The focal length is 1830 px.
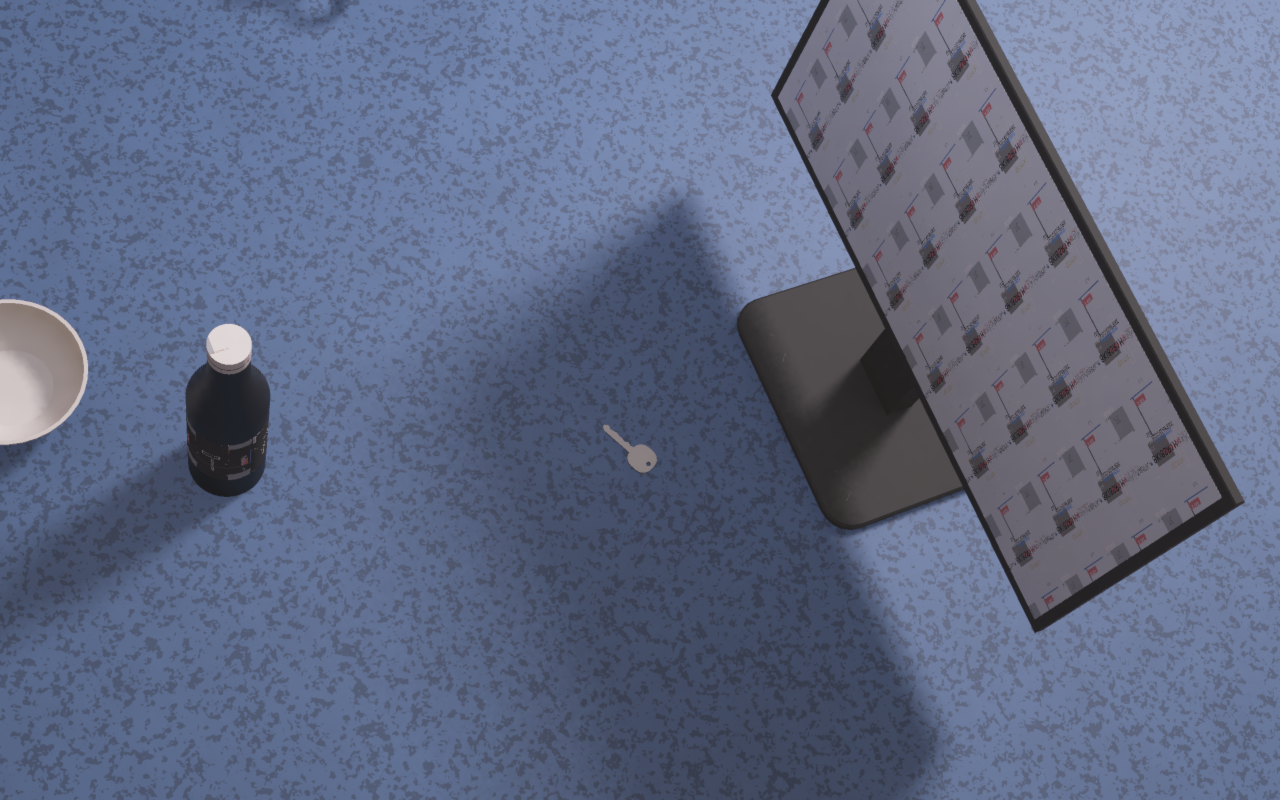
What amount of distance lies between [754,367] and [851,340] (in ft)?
0.302

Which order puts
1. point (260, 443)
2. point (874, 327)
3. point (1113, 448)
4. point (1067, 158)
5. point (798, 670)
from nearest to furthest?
point (1113, 448), point (260, 443), point (798, 670), point (874, 327), point (1067, 158)

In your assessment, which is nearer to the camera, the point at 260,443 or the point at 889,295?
the point at 260,443

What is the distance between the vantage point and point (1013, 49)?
1.765 metres

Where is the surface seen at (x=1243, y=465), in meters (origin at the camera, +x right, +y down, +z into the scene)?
(0.543, 0.059, 1.643)

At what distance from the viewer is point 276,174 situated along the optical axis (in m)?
1.548

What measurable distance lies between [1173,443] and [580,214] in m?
0.600

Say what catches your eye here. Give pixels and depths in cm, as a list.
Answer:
- bottle [227,416]: 129.5 cm
- key [635,453]: 151.9 cm

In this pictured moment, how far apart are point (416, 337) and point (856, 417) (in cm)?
38.0

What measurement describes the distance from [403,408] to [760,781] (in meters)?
0.415

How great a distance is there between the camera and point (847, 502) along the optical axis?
1535 millimetres

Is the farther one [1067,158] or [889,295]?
[1067,158]

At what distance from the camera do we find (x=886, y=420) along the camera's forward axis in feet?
5.158

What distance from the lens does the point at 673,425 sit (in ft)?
5.049

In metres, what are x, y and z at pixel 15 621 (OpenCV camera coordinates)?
(-0.466, 0.165, 1.365)

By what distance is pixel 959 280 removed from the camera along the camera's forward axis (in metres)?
1.375

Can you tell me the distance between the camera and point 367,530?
1.448m

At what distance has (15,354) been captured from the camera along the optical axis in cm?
143.7
